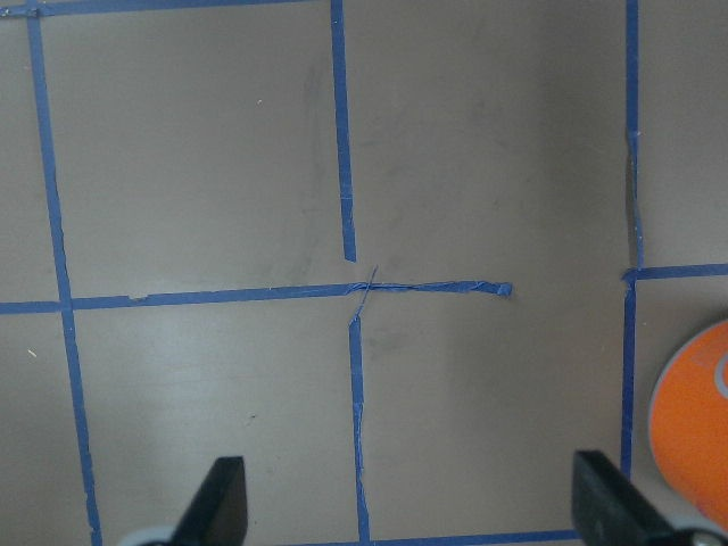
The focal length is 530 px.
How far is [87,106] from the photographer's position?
16.76 inches

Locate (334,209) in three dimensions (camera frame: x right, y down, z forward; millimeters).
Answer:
(-25, -54, 438)

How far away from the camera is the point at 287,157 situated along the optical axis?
0.432 meters

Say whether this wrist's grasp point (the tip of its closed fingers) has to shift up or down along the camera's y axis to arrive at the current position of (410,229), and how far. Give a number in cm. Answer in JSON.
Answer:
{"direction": "up", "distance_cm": 9.6}

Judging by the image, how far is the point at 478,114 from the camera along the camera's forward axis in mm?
428

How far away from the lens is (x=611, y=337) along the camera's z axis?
0.453 meters

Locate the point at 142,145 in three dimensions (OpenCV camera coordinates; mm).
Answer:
(-182, -106, 430)

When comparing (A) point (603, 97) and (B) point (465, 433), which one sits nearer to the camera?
(A) point (603, 97)

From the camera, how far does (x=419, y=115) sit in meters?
0.428

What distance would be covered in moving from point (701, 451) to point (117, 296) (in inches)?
18.64

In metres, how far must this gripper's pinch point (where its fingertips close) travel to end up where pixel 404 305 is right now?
0.291

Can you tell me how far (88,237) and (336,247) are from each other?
0.207 metres

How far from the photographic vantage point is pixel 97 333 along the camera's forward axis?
451mm

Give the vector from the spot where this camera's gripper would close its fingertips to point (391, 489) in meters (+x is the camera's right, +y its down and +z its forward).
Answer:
(0.011, 0.134, 0.311)

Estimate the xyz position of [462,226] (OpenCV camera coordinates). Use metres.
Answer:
(0.081, -0.040, 0.440)

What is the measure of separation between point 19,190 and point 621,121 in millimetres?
497

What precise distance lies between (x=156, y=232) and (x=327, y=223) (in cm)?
14.2

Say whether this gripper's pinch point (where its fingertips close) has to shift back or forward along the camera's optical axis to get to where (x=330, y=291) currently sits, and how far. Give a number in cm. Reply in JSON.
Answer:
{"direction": "forward", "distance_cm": 28.6}

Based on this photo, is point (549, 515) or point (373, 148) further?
point (549, 515)

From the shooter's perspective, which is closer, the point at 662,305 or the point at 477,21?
the point at 477,21

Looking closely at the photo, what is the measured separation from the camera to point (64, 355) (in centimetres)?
45.4

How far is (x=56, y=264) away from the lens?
1.454 ft

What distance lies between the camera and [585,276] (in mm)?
446

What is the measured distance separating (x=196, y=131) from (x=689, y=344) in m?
0.442

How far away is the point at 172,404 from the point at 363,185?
9.88 inches
